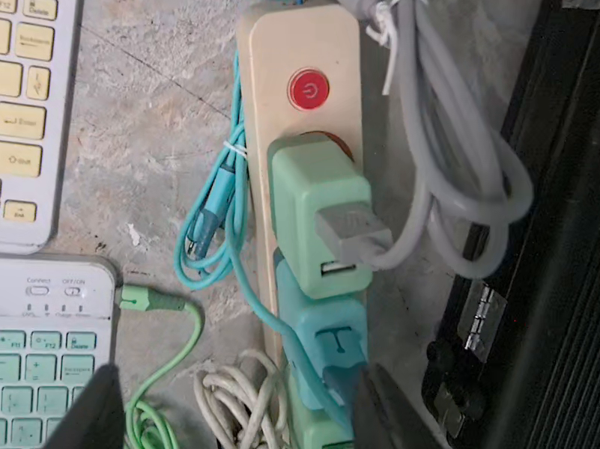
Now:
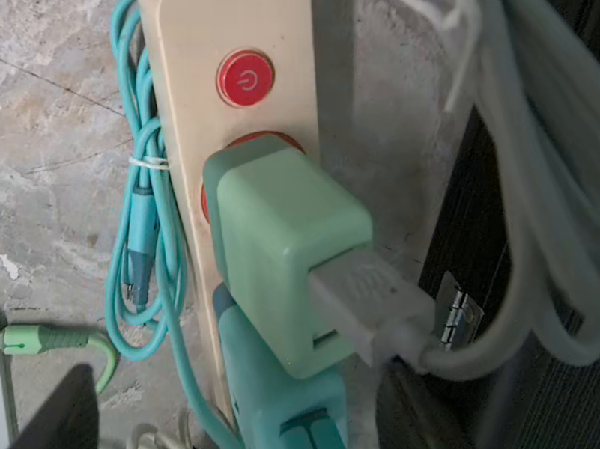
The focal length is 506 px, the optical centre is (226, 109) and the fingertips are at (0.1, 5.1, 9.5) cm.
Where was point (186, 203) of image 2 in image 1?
[258, 180]
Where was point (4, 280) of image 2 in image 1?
[127, 246]
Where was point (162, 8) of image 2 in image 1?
[254, 35]
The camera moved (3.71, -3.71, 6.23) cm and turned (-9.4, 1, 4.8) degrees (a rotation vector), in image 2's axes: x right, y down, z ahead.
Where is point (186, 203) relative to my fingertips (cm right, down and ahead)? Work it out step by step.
Same point in image 1: (258, 180)
Lens distortion: small
Corrected for the turn = (258, 180) rotated by (9.4, -1, -4.8) degrees = (251, 94)
Disparity in y = 94 - 203 = -109 px
Pixels from centre = 94 - 109 = -15 px
Depth = (focal length * move down - pixels from centre * move ahead) / disparity = (506 * (-3.71) - (-15) * 6.23) / (-109) = (-1877.26 - (-93.45)) / (-109) = -1783.81 / (-109) = 16.4 cm
Right of the camera = (x - centre x) * depth / focal length = (186 - 226) * 16.4 / 506 = -1.3 cm
Down from the camera = (y - centre y) * depth / focal length = (203 - 109) * 16.4 / 506 = 3.0 cm
From the fingertips = (right, down, depth) - fingertips = (-1.3, 3.0, 16.4) - (0.1, 5.1, 9.5) = (-1.4, -2.1, 6.9) cm
Between the fingers? no
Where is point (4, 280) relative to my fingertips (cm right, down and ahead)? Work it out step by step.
Same point in image 1: (127, 246)
Lens distortion: small
Corrected for the turn = (127, 246) rotated by (9.4, -1, -4.8) degrees = (129, 168)
Disparity in x = 129 - 4 = 125 px
Pixels from centre = 129 - 226 = -97 px
Depth = (focal length * move right - pixels from centre * move ahead) / disparity = (506 * 3.71 - (-97) * 6.23) / 125 = (1877.26 - (-604.31)) / 125 = 2481.57 / 125 = 19.9 cm
Right of the camera: about -8.8 cm
Down from the camera: about 6.3 cm
From the fingertips = (right, down, depth) - fingertips = (-8.8, 6.3, 19.9) - (0.1, 5.1, 9.5) = (-8.9, 1.2, 10.4) cm
Between the fingers? no
